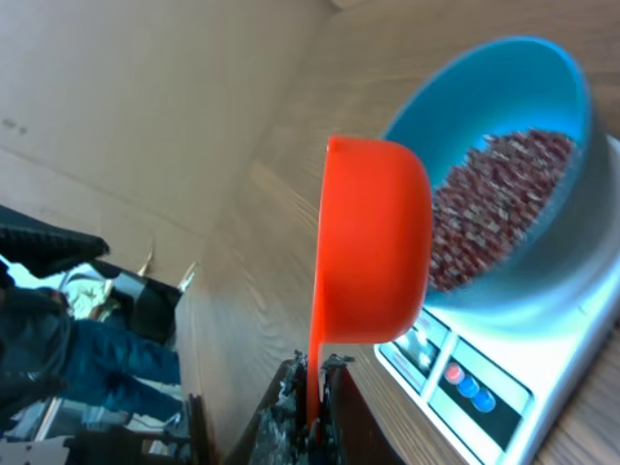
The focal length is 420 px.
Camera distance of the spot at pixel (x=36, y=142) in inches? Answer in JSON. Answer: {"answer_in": 34.8}
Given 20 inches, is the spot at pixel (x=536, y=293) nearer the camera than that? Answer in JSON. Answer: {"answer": true}
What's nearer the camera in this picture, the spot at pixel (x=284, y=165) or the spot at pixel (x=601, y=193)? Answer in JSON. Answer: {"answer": "spot at pixel (x=601, y=193)"}
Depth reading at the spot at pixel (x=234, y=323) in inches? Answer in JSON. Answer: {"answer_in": 27.3}
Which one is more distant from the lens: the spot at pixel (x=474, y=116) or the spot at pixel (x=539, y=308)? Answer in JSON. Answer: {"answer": "spot at pixel (x=474, y=116)"}
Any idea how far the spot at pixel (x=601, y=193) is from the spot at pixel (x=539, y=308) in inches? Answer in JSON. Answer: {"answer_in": 2.9}
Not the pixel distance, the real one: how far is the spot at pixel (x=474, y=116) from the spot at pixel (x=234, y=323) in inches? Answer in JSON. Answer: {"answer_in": 20.4}
